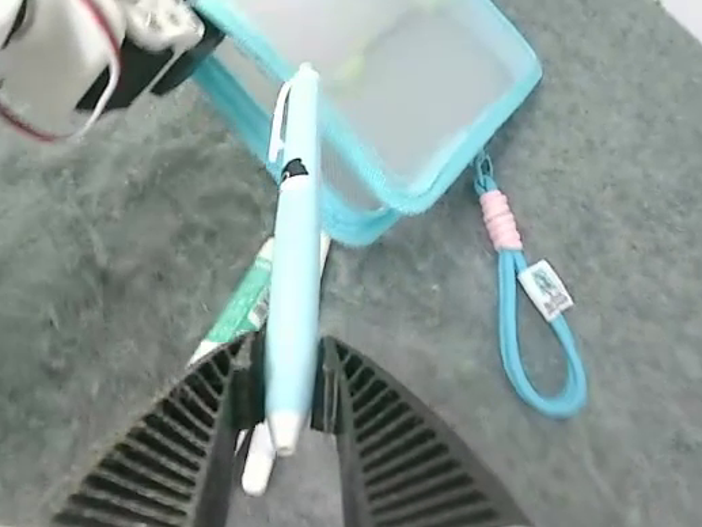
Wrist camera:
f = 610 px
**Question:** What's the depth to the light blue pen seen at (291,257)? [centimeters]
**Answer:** 14.6 centimeters

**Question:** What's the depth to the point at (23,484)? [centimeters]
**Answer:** 24.9 centimeters

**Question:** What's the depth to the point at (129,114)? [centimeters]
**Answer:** 31.0 centimeters

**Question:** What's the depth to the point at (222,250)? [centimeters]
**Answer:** 30.0 centimeters

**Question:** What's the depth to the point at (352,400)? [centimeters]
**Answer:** 11.2 centimeters

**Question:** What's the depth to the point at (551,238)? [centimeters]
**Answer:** 35.1 centimeters

